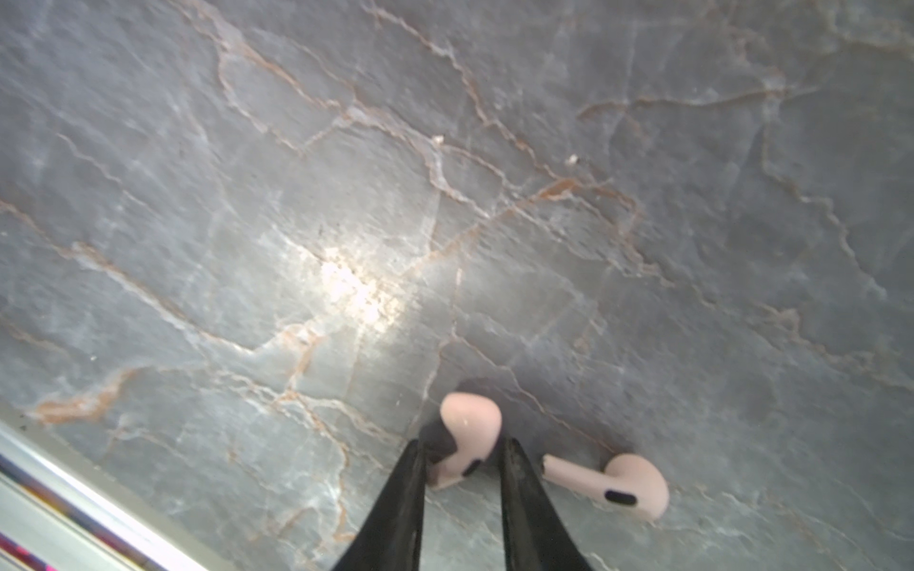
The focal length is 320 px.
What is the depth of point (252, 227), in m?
0.087
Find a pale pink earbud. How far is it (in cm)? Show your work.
Location: (471, 415)
Opposite edges: (459, 481), (475, 394)
Apparent span = √((475 − 459)² + (481 − 394)²) = 88 px
Real span ≈ 2.6 cm
Distance from the camera = focal length × real span ÷ apparent span = 320 × 2.6 ÷ 88 = 9.5 cm
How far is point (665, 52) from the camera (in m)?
0.074
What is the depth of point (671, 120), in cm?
7.6
